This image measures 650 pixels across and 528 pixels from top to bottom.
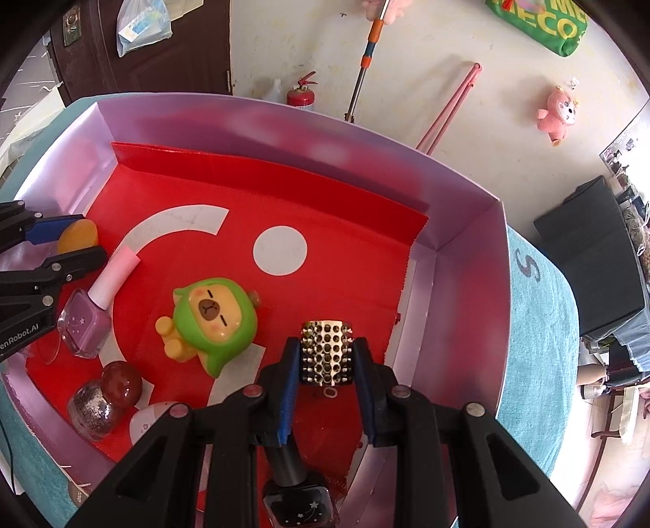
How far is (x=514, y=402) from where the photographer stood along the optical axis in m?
0.14

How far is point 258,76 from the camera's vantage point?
0.88 metres

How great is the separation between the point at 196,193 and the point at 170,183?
27 millimetres

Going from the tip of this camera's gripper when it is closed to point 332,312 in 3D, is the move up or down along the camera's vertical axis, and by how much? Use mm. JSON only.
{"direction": "up", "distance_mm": 20}

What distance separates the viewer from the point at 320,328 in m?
0.11

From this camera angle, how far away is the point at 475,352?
0.298ft

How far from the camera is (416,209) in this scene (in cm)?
13.3

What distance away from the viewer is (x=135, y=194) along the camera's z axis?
0.462 ft

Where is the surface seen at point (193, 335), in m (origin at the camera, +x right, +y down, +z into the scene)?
(-0.055, 0.022, 0.092)

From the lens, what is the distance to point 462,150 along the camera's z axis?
0.88m

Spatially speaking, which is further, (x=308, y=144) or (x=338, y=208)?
(x=338, y=208)

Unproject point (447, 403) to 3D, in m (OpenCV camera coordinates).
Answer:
(0.055, 0.055, 0.094)

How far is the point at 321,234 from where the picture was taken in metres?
0.15

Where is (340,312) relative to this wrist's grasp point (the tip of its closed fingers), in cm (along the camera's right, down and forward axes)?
(0.7, -2.0, 0.7)

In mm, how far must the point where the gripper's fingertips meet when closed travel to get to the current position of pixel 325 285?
36

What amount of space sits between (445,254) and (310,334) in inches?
3.88

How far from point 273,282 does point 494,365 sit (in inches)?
4.59

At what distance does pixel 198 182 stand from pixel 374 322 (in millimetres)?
149

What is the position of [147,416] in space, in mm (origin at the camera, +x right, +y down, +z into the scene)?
(-87, 65, 85)

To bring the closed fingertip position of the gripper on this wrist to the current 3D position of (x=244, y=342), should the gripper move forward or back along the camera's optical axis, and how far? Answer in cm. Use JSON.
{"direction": "back", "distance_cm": 2.6}

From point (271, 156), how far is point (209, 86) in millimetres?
1218

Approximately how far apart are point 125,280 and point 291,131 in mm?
132

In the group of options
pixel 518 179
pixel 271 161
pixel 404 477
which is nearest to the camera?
pixel 404 477

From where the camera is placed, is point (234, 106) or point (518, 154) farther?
point (518, 154)

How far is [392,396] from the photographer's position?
74mm

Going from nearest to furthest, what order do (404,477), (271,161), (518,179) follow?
(404,477) < (271,161) < (518,179)

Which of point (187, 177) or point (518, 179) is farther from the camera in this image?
point (518, 179)
